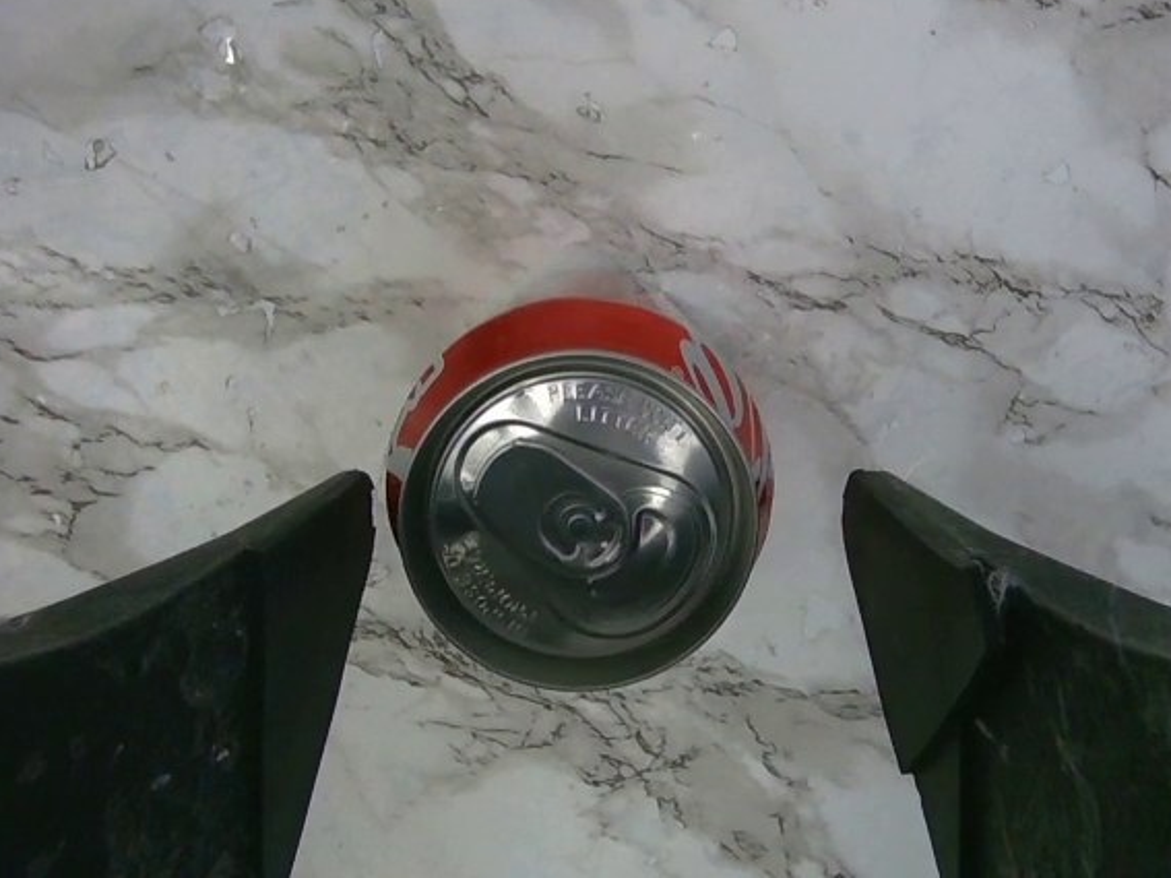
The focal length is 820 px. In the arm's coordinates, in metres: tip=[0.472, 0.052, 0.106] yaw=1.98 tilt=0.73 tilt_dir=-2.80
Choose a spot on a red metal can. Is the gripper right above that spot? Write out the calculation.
Red metal can: at (577, 529)
Going straight down, the gripper lands at: (609, 485)
Error right in the image ~ -0.006 m
Error up in the image ~ 0.002 m
Image right, in the arm's axes = (cos(yaw), sin(yaw)) = (cos(1.98), sin(1.98)) = (-0.398, 0.917)
Image up, in the arm's axes = (-sin(yaw), cos(yaw)) = (-0.917, -0.398)
Move = error right * image right + error up * image up = -0.006 * (-0.398, 0.917) + 0.002 * (-0.917, -0.398) = (0.001, -0.006) m
New position = tip + move = (0.472, 0.052) + (0.001, -0.006) = (0.473, 0.046) m
Distance to move = sqrt(0.001**2 + (-0.006)**2) = 0.006 m
Lined up (within 0.02 m)? 0.006 < 0.02, so yes
